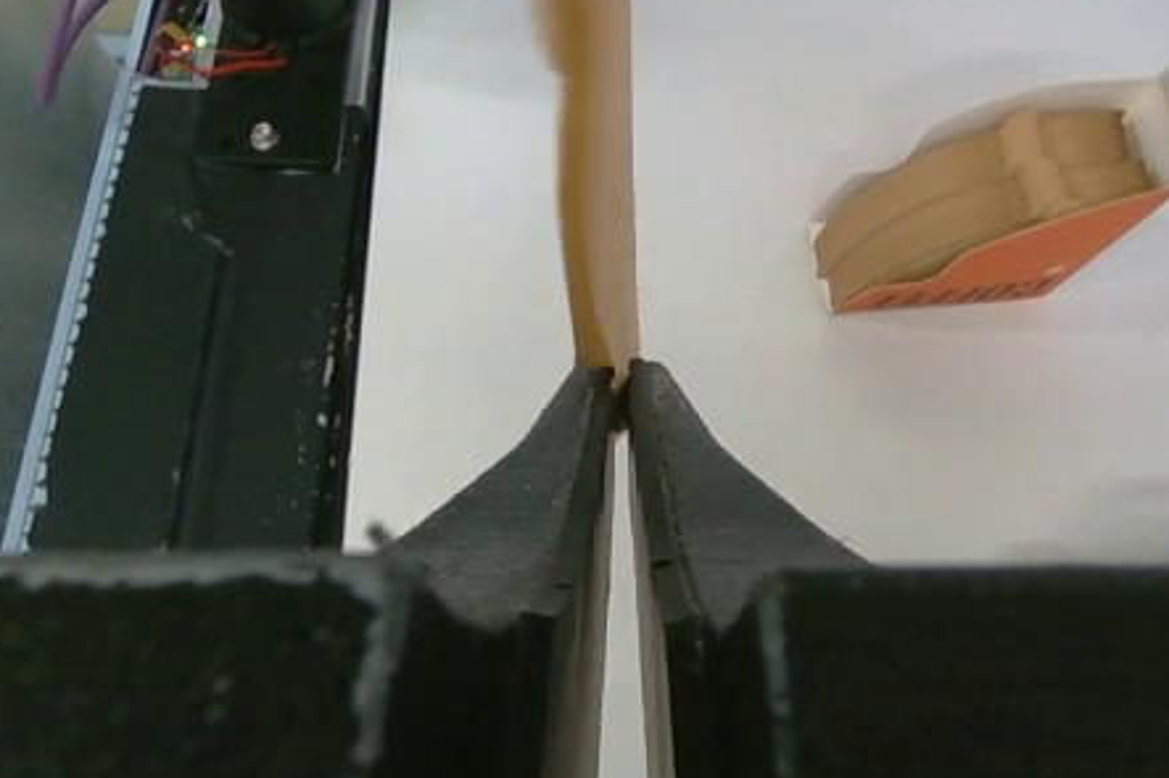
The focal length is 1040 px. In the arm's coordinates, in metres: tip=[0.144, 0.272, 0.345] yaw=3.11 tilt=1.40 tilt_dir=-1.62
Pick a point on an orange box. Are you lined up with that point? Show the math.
Orange box: pixel (1033, 259)
Where the gripper would land if lowered vertically: (519, 686)
Gap right in the image: about 0.229 m
Gap up in the image: about 0.184 m
Image right, in the arm's axes = (cos(yaw), sin(yaw)) = (cos(3.11), sin(3.11)) = (-1.000, 0.032)
Image up, in the arm's axes = (-sin(yaw), cos(yaw)) = (-0.032, -1.000)
Move = gap right * image right + gap up * image up = 0.229 * (-1.000, 0.032) + 0.184 * (-0.032, -1.000) = (-0.235, -0.177) m
Target = tip + move = (0.144, 0.272) + (-0.235, -0.177) = (-0.091, 0.095) m
Distance to move = sqrt((-0.235)^2 + (-0.177)^2) = 0.294 m
Lined up (within 0.02 m)? 0.294 >= 0.02, so no
